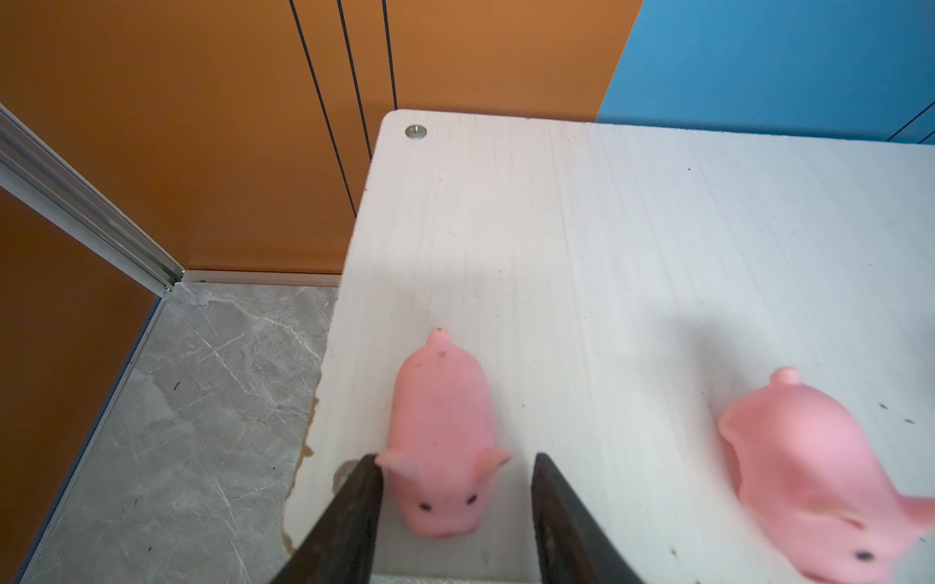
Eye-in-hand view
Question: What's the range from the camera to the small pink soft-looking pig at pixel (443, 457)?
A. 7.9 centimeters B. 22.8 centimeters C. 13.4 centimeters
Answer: A. 7.9 centimeters

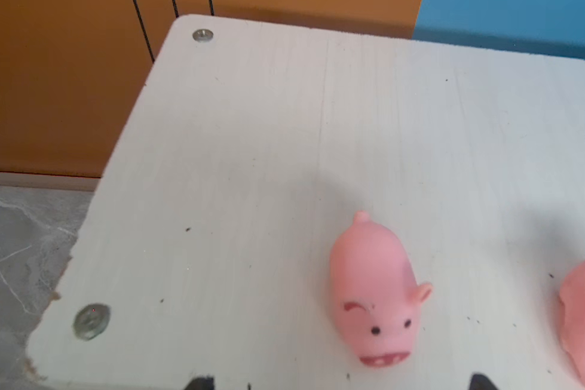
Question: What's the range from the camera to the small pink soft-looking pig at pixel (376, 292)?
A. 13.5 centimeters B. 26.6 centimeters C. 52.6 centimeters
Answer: A. 13.5 centimeters

